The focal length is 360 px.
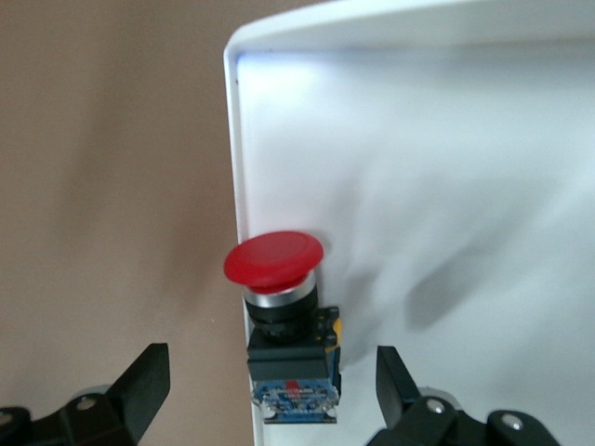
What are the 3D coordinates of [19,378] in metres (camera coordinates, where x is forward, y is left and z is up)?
(0.414, 0.325, -0.179)

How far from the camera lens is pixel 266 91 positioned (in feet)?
0.479

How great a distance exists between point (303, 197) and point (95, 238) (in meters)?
0.264

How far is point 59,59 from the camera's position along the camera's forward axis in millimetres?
289

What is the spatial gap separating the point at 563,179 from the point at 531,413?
0.118 metres

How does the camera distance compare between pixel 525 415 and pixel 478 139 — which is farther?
pixel 478 139

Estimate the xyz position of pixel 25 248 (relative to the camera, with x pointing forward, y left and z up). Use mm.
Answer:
(353, 271, -24)

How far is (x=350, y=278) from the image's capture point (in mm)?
169

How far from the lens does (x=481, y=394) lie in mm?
179

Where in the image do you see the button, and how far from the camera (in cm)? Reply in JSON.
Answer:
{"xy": [279, 315], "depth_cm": 14.9}

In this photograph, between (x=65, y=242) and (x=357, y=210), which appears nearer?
(x=357, y=210)

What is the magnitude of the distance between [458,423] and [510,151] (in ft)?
0.333

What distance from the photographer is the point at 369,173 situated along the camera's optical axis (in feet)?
0.499

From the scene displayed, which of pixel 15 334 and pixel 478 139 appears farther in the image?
pixel 15 334

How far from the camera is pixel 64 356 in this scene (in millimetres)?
390

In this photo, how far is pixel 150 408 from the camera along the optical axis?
132mm

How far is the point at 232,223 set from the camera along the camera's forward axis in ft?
1.026

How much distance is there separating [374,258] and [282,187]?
0.173ft
